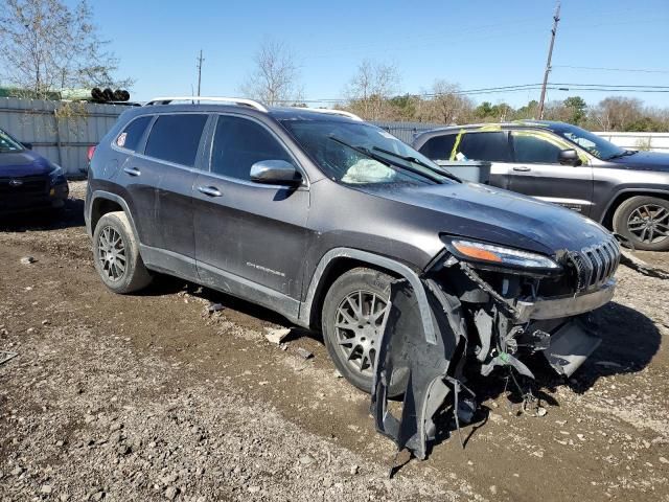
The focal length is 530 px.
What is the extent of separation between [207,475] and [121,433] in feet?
2.13

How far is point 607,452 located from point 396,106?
1744 inches

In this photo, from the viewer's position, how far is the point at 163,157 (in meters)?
4.71

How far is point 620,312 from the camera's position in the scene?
206 inches

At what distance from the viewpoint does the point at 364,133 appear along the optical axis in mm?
4504

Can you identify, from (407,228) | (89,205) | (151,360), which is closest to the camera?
(407,228)

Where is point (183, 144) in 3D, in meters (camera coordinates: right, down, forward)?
(-1.30, -0.91, 4.59)

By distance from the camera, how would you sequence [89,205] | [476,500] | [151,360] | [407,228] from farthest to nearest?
1. [89,205]
2. [151,360]
3. [407,228]
4. [476,500]

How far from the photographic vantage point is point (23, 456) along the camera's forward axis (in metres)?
2.78

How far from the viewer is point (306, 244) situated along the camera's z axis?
3607mm

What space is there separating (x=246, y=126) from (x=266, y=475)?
8.56ft

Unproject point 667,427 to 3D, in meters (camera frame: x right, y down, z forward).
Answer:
(2.05, 1.09, 3.29)

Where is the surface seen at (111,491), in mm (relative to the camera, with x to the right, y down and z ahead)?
(-1064, 1144, 2547)

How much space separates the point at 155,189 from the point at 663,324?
4.79 m

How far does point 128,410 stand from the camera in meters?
3.25

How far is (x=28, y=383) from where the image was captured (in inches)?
139

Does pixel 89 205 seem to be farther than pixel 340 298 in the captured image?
Yes

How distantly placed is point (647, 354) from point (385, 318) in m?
2.63

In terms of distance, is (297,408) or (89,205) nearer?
(297,408)

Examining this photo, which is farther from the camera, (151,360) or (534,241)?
(151,360)

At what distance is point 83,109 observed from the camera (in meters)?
15.9

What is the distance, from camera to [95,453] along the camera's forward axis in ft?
9.26

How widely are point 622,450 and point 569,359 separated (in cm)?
58
